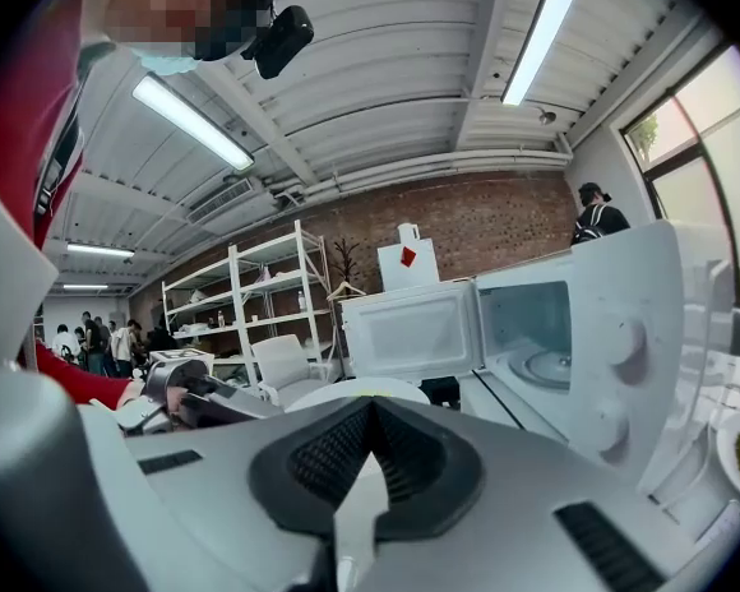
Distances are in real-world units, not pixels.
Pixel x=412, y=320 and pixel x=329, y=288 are 1.95 m apart.
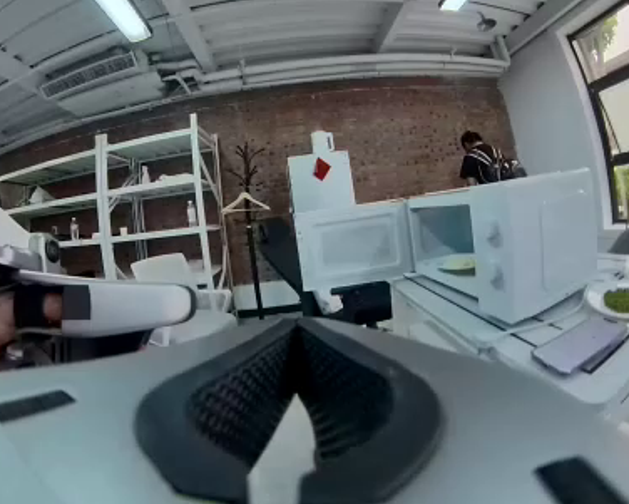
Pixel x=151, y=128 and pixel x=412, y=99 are 2.93 m apart.
